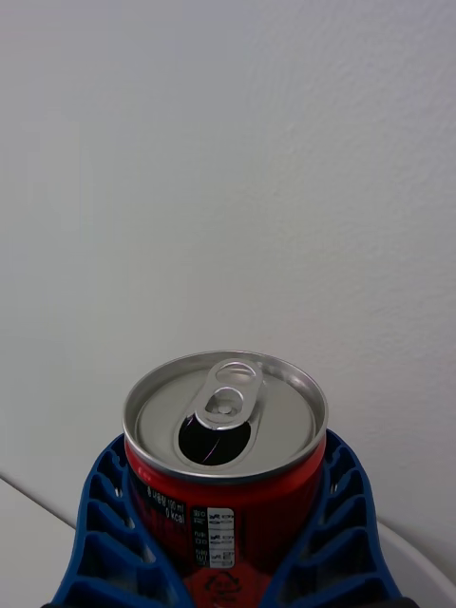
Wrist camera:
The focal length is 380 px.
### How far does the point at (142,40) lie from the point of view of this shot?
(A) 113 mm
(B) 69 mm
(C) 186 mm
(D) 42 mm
C

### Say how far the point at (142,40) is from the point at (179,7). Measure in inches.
1.0 in

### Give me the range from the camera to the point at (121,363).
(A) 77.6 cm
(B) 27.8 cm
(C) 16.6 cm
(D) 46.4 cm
B

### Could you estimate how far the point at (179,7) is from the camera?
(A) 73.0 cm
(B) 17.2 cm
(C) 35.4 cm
B

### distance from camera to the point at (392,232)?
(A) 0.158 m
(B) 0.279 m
A

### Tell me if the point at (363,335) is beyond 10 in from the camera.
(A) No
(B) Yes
A

